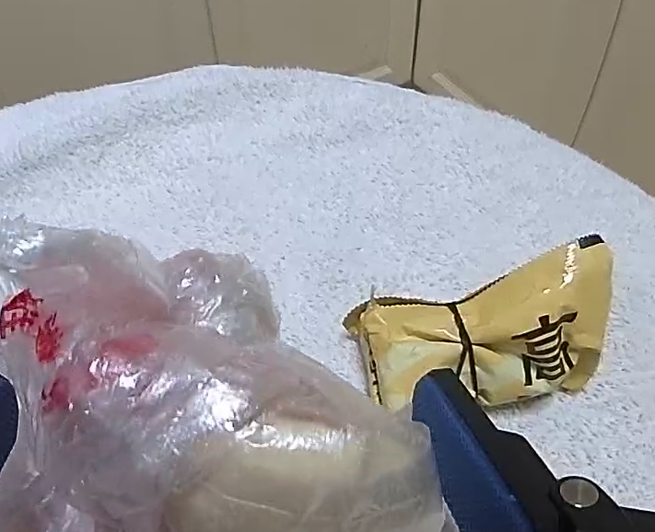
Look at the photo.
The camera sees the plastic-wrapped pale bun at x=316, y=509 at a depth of 84 millimeters.
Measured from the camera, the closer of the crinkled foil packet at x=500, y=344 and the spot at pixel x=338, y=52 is the crinkled foil packet at x=500, y=344.
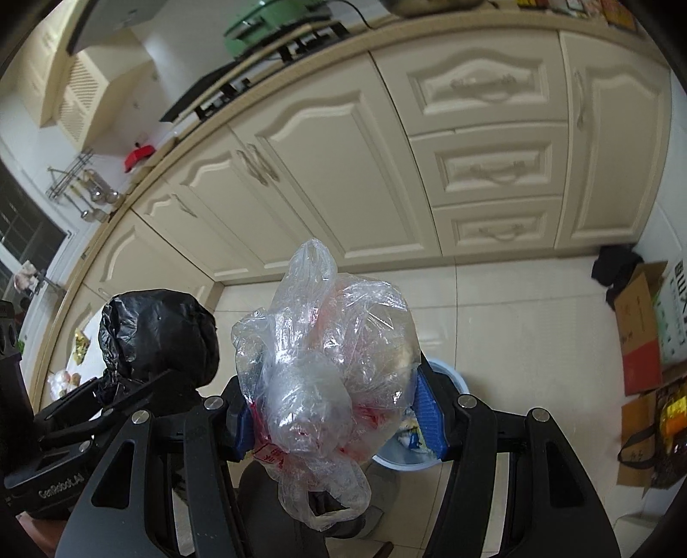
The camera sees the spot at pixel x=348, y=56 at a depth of 379 millimeters.
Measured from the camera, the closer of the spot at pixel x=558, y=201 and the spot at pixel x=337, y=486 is the spot at pixel x=337, y=486.
